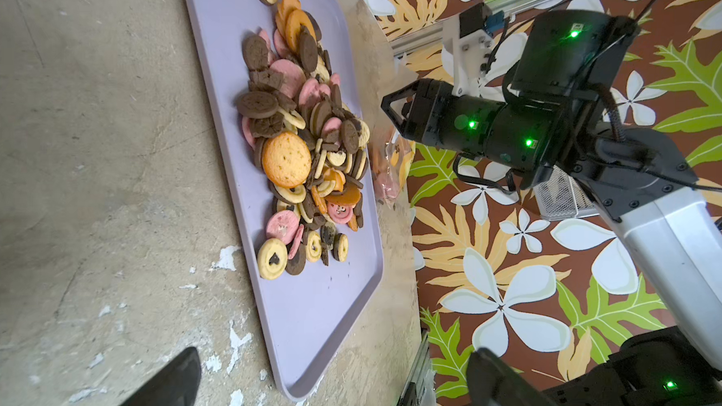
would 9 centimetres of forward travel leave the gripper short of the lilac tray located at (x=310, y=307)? Yes
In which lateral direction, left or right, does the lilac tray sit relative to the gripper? Left
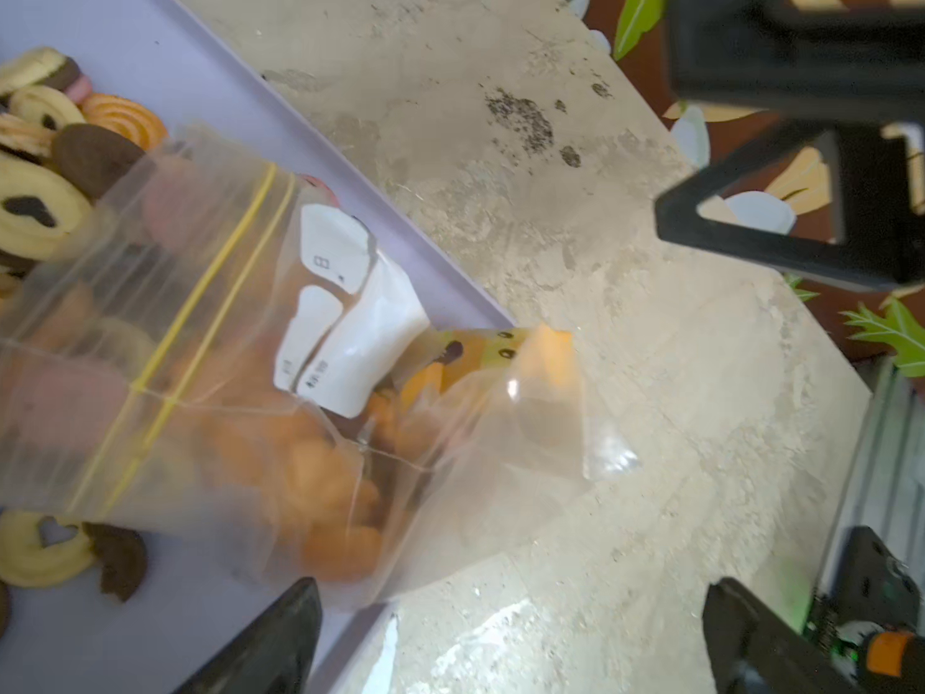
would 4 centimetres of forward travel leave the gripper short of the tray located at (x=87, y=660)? No
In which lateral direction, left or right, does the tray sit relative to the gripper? Left
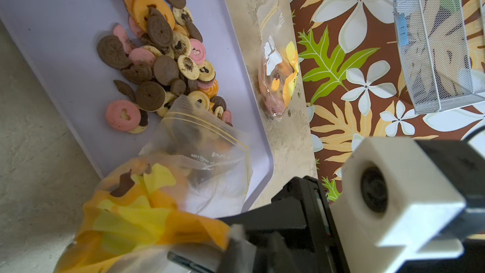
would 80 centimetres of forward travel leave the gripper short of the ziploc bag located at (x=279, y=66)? No
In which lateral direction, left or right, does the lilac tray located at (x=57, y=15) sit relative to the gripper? Left
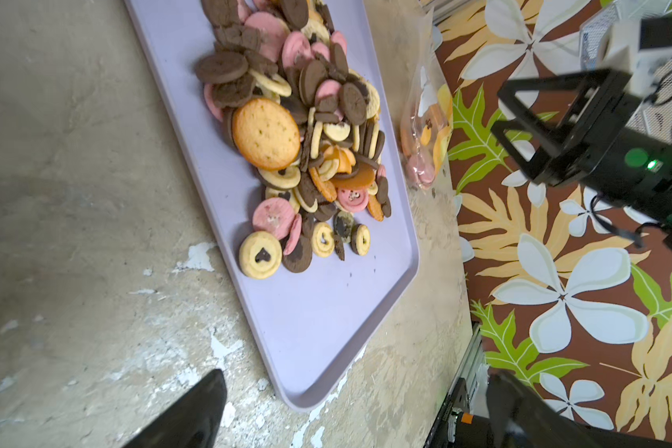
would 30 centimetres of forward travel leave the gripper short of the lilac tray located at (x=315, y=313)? No
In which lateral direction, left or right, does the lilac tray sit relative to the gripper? Left
